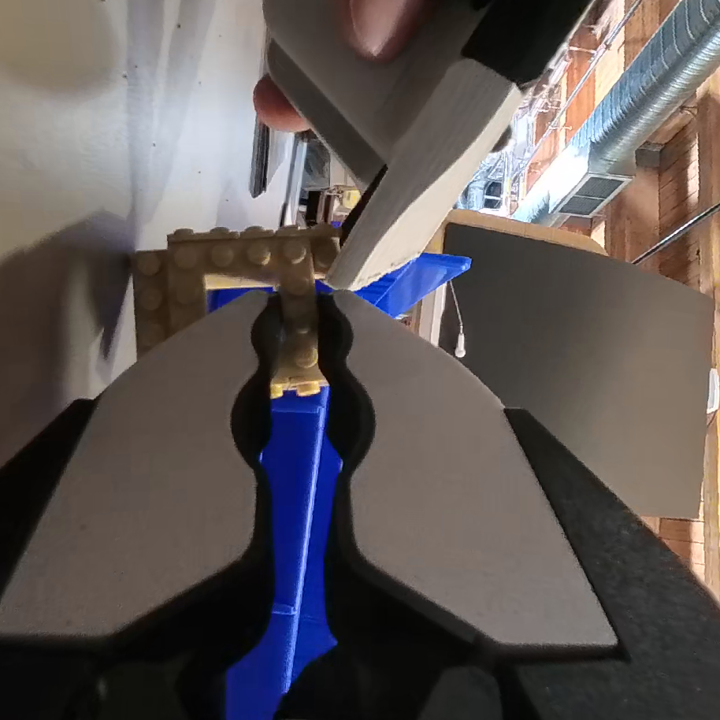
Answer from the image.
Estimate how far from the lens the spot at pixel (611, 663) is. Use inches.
2.6 inches

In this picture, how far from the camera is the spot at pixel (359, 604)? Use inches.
2.9 inches

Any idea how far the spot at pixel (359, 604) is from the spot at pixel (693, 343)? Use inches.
34.4 inches

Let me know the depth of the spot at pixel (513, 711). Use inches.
2.5 inches

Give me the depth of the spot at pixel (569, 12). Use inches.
4.8 inches

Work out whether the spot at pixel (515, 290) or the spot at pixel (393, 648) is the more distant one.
the spot at pixel (515, 290)

